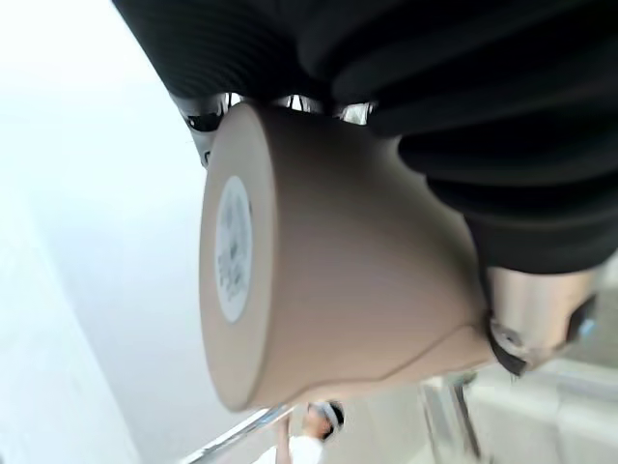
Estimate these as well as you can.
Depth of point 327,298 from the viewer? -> 6.6 cm.
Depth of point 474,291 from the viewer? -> 9.0 cm.
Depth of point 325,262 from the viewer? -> 6.5 cm.
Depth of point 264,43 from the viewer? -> 7.2 cm.
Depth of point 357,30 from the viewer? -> 5.0 cm.
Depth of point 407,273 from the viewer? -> 7.9 cm.
